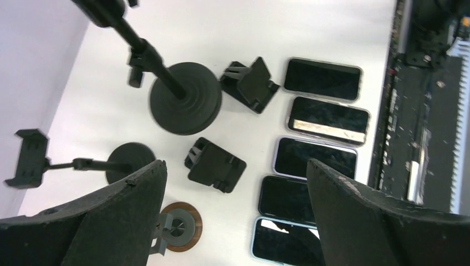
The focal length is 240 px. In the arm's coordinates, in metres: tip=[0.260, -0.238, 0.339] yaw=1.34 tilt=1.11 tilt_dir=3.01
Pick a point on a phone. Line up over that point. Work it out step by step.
Phone: at (317, 77)
Spot straight below the gripper: (268, 178)
Gap right in the image ≈ 0.104 m
Gap up in the image ≈ 0.197 m
Image right, in the arm's axes = (cos(yaw), sin(yaw)) = (cos(1.34), sin(1.34)) = (0.229, 0.973)
Image up, in the arm's axes = (-sin(yaw), cos(yaw)) = (-0.973, 0.229)
Move = gap right × image right + gap up × image up = 0.104 × (0.229, 0.973) + 0.197 × (-0.973, 0.229) = (-0.168, 0.146) m
New position = tip + move = (0.260, -0.238) + (-0.168, 0.146) = (0.092, -0.092) m
Length of the move = √((-0.168)² + 0.146²) = 0.223 m
Lined up already (within 0.02 m)? 0.223 ≥ 0.02, so no
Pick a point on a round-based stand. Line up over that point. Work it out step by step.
Round-based stand: at (132, 153)
Spot straight below the gripper: (268, 178)
Gap right in the image ≈ -0.281 m
Gap up in the image ≈ 0.053 m
Image right, in the arm's axes = (cos(yaw), sin(yaw)) = (cos(1.34), sin(1.34)) = (0.229, 0.973)
Image up, in the arm's axes = (-sin(yaw), cos(yaw)) = (-0.973, 0.229)
Move = gap right × image right + gap up × image up = -0.281 × (0.229, 0.973) + 0.053 × (-0.973, 0.229) = (-0.116, -0.261) m
New position = tip + move = (0.260, -0.238) + (-0.116, -0.261) = (0.144, -0.499) m
Length of the move = √((-0.116)² + (-0.261)²) = 0.286 m
Lined up already (within 0.02 m)? 0.286 ≥ 0.02, so no
